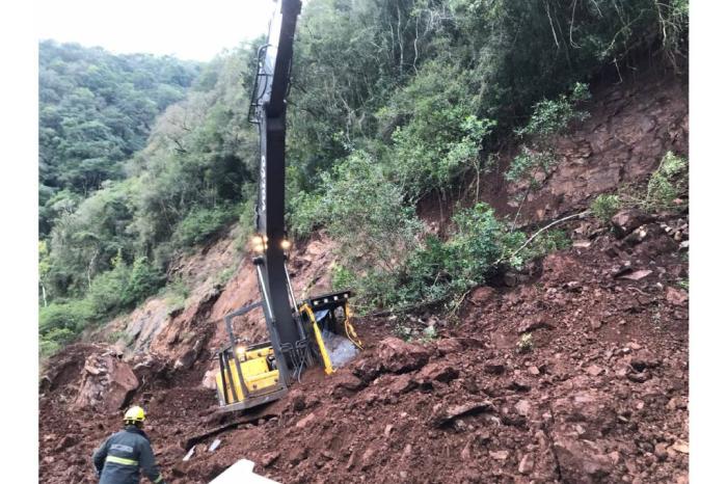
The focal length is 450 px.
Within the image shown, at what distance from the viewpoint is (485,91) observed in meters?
9.22

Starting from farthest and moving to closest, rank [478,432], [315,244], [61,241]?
[61,241] → [315,244] → [478,432]

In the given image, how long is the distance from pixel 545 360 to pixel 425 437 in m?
1.66

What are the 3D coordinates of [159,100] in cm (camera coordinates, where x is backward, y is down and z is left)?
(-4734, -1488, 2142)

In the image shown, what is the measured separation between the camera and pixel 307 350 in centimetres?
587

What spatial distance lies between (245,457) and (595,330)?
3.89 metres

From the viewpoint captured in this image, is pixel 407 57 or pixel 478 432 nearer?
pixel 478 432

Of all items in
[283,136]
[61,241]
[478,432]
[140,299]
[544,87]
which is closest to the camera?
[478,432]

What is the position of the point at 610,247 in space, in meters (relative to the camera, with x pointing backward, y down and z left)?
(-6.04, 0.08, -3.31)

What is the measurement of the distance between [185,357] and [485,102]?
8.46 metres

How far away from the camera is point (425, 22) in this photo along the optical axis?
12312 mm

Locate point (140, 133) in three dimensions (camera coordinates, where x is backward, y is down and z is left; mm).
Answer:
(-41469, -9980, 20485)

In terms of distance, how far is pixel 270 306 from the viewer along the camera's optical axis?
19.1 feet

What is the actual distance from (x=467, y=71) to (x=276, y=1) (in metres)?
5.69

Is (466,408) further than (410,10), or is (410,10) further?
(410,10)

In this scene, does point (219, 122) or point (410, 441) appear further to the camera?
point (219, 122)

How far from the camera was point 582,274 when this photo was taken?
19.0 ft

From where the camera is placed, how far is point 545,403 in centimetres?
385

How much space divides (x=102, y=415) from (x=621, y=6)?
1086 centimetres

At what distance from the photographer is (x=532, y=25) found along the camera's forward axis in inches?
335

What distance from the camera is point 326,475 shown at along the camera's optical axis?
12.4 ft

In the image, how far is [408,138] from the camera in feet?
33.2

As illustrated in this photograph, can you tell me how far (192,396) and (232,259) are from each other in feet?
22.7
